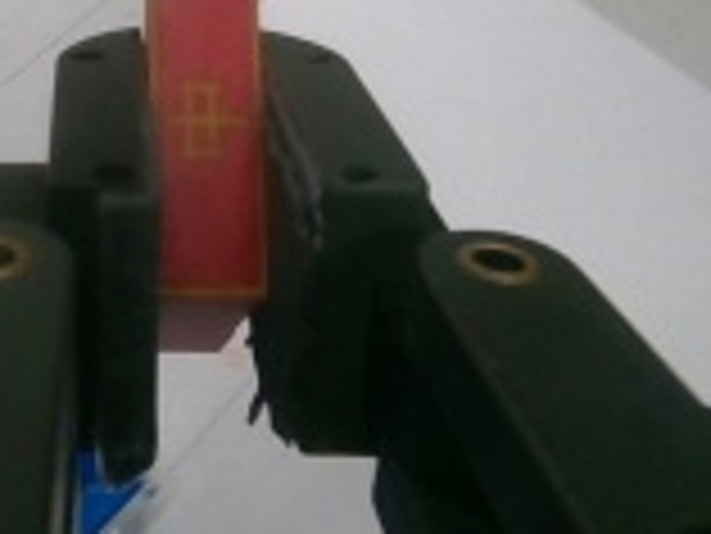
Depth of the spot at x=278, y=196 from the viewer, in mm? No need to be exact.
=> 98 millimeters or so.
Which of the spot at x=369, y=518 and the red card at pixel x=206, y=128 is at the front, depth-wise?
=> The red card at pixel x=206, y=128 is nearer the lens.
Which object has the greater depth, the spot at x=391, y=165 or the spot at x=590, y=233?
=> The spot at x=590, y=233 is the more distant one.
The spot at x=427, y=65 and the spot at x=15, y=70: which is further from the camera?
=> The spot at x=427, y=65 is deeper.
